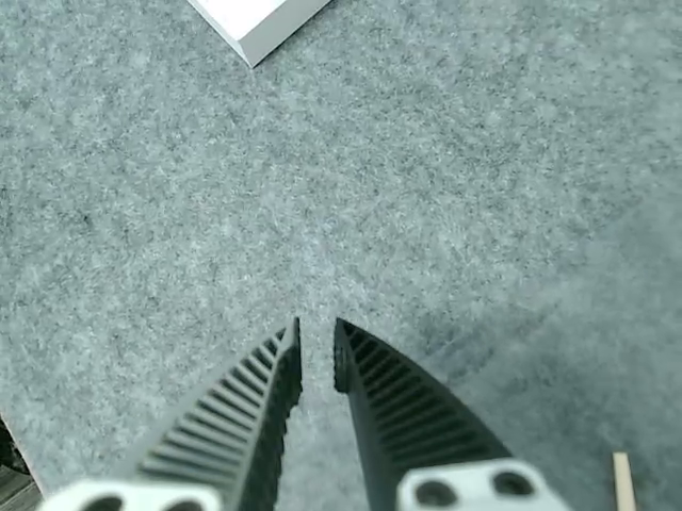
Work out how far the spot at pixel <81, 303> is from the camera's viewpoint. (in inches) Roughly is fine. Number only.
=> 8
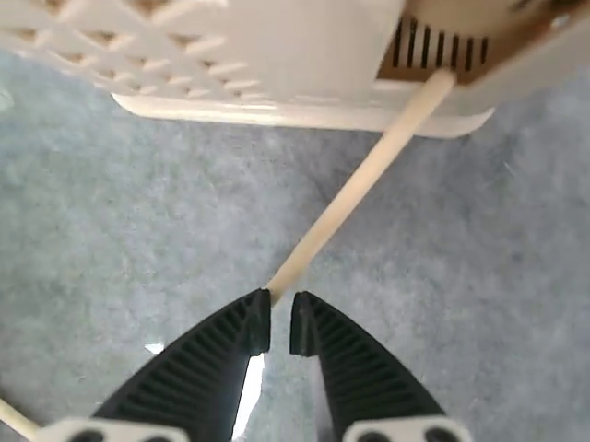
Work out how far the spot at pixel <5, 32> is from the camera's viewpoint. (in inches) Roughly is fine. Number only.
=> 3
